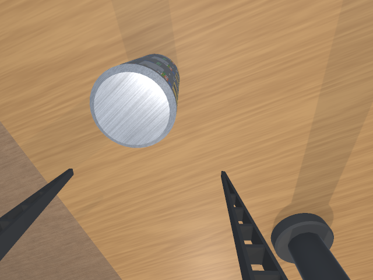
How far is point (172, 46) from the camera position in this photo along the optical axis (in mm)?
241

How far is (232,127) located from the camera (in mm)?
280

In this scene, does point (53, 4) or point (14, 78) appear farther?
point (14, 78)

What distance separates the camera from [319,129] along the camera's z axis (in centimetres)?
28.3

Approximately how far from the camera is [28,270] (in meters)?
1.624

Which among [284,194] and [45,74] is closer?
[45,74]

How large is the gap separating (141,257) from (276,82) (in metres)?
0.342

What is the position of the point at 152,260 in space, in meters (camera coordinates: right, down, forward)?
(-0.057, 0.205, 0.376)

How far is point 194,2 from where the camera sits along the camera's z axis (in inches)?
8.86

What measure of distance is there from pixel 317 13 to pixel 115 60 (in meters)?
0.221

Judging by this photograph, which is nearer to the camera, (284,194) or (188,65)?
(188,65)

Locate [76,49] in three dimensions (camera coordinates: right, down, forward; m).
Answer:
(-0.121, -0.099, 0.241)

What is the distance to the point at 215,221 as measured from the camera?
34.3 centimetres

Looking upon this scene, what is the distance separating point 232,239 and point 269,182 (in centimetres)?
12.0

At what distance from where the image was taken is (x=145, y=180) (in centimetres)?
31.1

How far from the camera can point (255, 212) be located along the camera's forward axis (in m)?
0.336

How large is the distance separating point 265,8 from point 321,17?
6.1 cm
